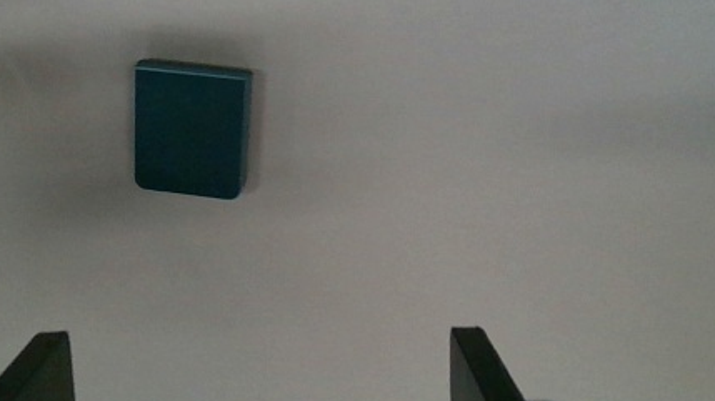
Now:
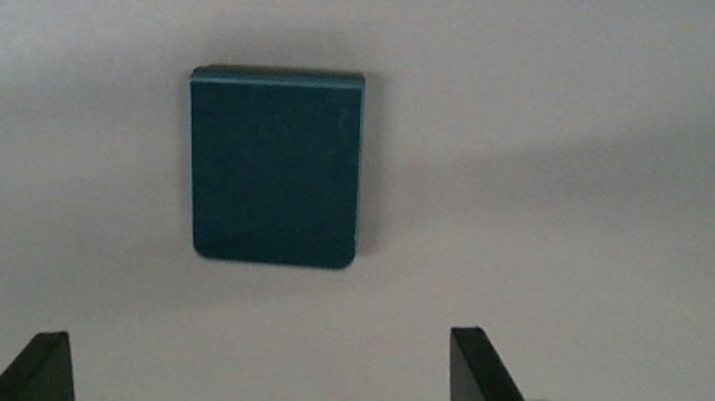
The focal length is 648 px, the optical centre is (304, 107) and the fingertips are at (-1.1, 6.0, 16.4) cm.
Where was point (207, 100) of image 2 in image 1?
[146, 83]
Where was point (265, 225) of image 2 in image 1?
[182, 168]
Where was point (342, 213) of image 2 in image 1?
[232, 162]
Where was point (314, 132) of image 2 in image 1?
[216, 108]
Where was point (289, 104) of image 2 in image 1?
[200, 88]
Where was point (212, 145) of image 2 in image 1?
[149, 114]
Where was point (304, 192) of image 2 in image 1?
[208, 147]
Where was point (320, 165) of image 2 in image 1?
[220, 130]
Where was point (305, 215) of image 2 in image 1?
[209, 162]
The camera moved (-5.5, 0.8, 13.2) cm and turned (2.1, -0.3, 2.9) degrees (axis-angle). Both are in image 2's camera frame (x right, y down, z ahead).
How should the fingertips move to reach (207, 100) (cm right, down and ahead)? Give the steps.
Same point in image 1: (146, 83)
Lens distortion: small
Without the rotation = (146, 83) rotated by (-2.1, 0.3, -2.9) degrees = (149, 115)
Disparity in x = 149 - 207 = -58 px
Pixels from centre = 149 - 304 = -155 px
Depth = (focal length * move right - pixels from centre * move ahead) / disparity = (648 * (-5.5) - (-155) * 13.2) / (-58) = (-3564 - (-2046)) / (-58) = -1518 / (-58) = 26.2 cm
Right of the camera = (x - centre x) * depth / focal length = (207 - 304) * 26.2 / 648 = -3.9 cm
Down from the camera = (y - centre y) * depth / focal length = (100 - 107) * 26.2 / 648 = -0.3 cm
From the fingertips = (right, down, depth) - fingertips = (-3.9, -0.3, 26.2) - (-1.1, 6.0, 16.4) = (-2.8, -6.3, 9.8) cm
Between the fingers? no
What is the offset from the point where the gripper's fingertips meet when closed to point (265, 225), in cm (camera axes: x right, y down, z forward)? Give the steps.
Same point in image 1: (182, 168)
Lens distortion: small
Without the rotation = (182, 168) rotated by (-2.1, 0.3, -2.9) degrees = (189, 198)
Disparity in x = 189 - 265 = -76 px
Pixels from centre = 189 - 304 = -115 px
Depth = (focal length * move right - pixels from centre * move ahead) / disparity = (648 * (-5.5) - (-115) * 13.2) / (-76) = (-3564 - (-1518)) / (-76) = -2046 / (-76) = 26.9 cm
Right of the camera = (x - centre x) * depth / focal length = (265 - 304) * 26.9 / 648 = -1.6 cm
Down from the camera = (y - centre y) * depth / focal length = (225 - 107) * 26.9 / 648 = 4.9 cm
From the fingertips = (right, down, depth) - fingertips = (-1.6, 4.9, 26.9) - (-1.1, 6.0, 16.4) = (-0.5, -1.1, 10.5) cm
Between the fingers? no
